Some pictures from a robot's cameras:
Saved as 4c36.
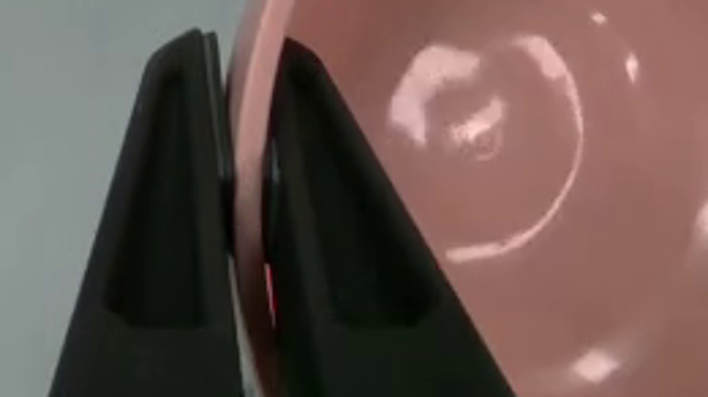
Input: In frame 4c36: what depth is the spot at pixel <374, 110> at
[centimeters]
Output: approx. 16.5 cm
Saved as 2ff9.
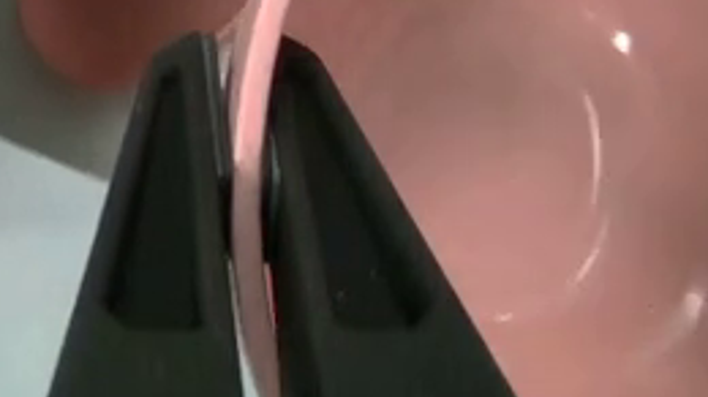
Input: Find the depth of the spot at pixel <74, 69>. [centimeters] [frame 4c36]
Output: approx. 36.5 cm
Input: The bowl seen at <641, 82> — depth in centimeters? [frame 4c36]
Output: approx. 18.0 cm
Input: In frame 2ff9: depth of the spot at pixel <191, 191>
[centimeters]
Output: approx. 9.2 cm
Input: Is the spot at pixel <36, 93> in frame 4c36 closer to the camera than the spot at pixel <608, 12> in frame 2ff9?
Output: nope
